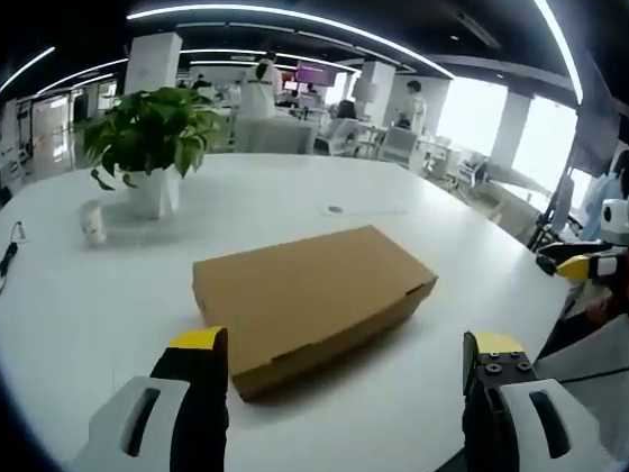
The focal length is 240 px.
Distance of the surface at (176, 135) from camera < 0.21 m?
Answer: No.
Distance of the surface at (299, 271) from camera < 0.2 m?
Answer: No.
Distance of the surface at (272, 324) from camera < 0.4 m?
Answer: Yes.
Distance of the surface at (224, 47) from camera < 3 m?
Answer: No.
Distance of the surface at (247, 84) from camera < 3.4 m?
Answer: Yes.
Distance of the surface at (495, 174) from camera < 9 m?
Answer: Yes.
